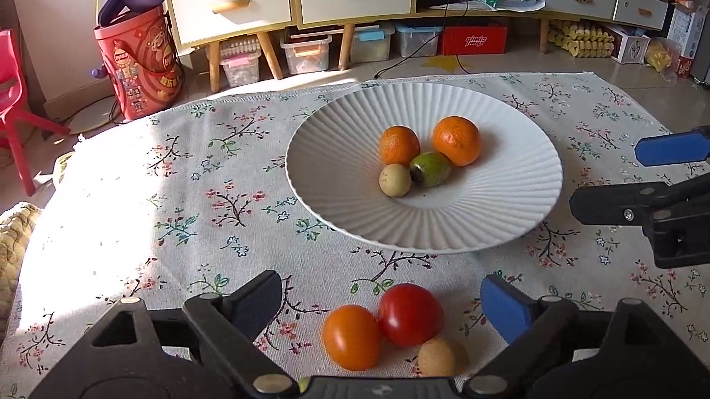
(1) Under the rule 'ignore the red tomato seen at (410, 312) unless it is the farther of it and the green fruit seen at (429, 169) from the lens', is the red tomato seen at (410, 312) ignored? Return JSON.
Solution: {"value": "yes"}
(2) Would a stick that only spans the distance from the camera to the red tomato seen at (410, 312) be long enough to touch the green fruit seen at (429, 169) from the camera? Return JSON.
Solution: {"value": "no"}
